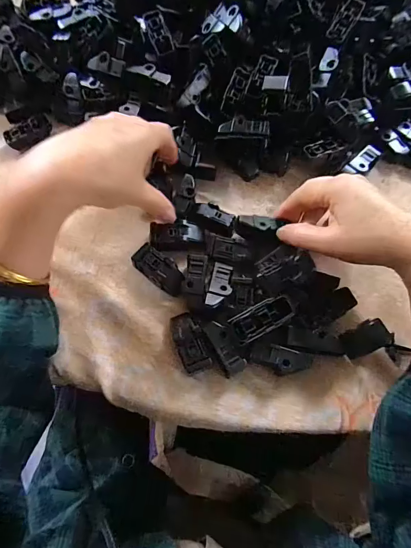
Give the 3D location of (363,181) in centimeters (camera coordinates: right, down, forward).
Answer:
(11.7, -6.9, 26.5)

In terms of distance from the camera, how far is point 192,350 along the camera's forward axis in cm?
27.4

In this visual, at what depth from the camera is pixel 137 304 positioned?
11.88 inches

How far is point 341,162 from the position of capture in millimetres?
345

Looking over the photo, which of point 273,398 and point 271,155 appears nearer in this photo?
point 273,398

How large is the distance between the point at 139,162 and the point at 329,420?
0.241 meters

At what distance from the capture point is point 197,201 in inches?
13.40

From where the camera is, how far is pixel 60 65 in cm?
35.5

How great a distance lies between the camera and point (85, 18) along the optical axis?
36.3 cm

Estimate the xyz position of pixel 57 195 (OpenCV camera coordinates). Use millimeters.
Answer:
(-89, -47, 214)

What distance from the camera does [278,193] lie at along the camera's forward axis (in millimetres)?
354

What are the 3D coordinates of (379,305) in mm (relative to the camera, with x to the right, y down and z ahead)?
(154, 28, 314)

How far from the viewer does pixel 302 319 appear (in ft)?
0.935

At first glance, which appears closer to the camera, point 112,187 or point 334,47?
point 112,187

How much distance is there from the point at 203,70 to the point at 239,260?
183 mm

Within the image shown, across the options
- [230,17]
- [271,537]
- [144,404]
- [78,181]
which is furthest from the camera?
[271,537]

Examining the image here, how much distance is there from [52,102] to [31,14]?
10.0cm

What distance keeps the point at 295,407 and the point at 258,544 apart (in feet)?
0.814

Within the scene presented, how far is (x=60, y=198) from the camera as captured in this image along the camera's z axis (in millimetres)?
217

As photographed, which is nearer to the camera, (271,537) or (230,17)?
(230,17)

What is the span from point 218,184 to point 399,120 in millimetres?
206

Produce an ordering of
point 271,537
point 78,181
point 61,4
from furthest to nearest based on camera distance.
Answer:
point 271,537
point 61,4
point 78,181

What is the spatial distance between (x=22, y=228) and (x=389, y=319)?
29.5cm
